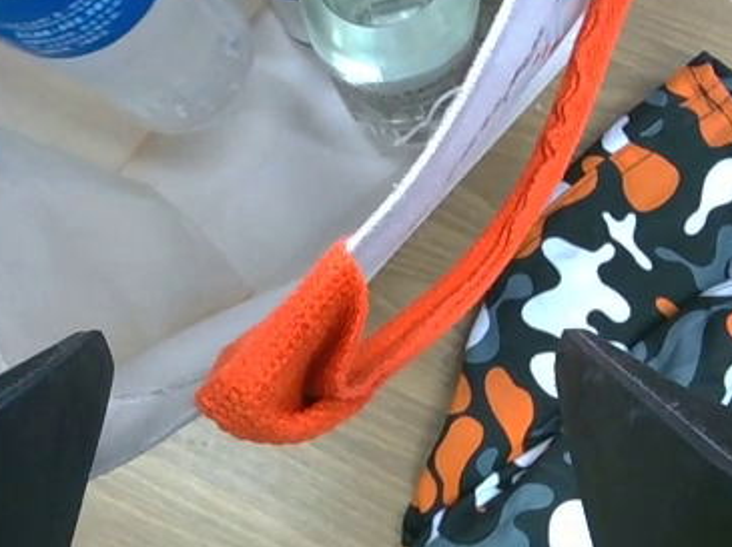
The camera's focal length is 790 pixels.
how much to nudge the hand left or right for the camo cloth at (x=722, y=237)
Measure in cm.
Answer: right by 16.6 centimeters
Quick check: fingertips to the camo cloth, along the approach axis, how far, in cm?
Answer: 14.2 centimeters
